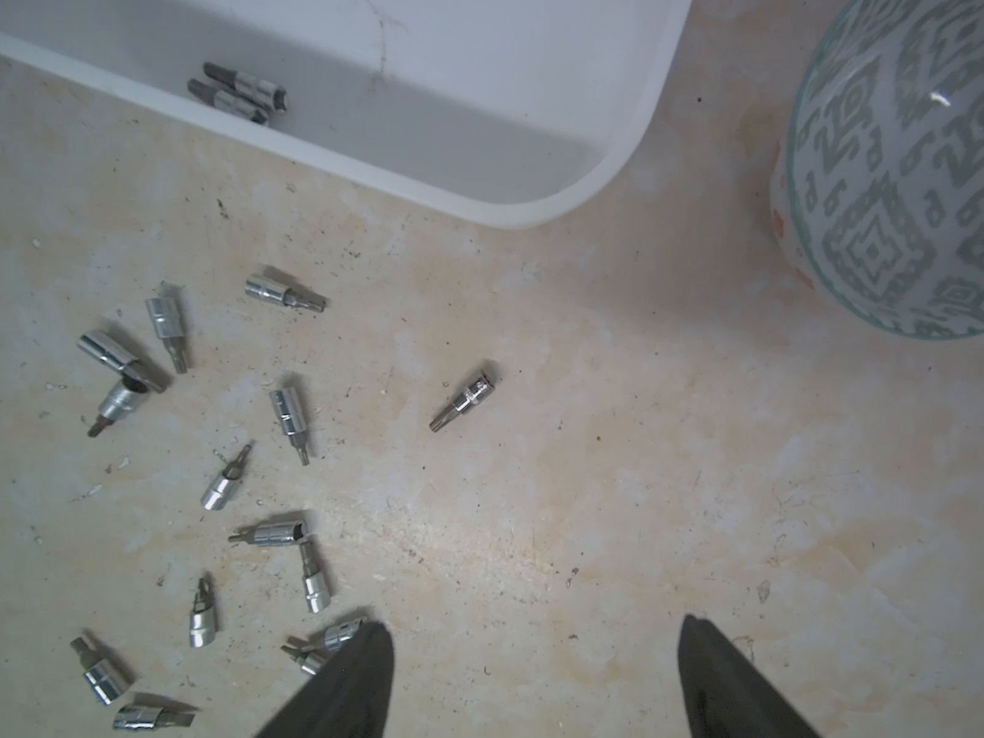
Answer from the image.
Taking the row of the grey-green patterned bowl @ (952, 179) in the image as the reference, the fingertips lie below it.
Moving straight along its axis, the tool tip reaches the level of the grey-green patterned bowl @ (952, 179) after 13 cm.
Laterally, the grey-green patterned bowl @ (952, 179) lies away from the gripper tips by 18 cm right.
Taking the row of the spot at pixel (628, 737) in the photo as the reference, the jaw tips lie above it.
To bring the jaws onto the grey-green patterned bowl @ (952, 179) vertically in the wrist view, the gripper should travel 8 cm up.
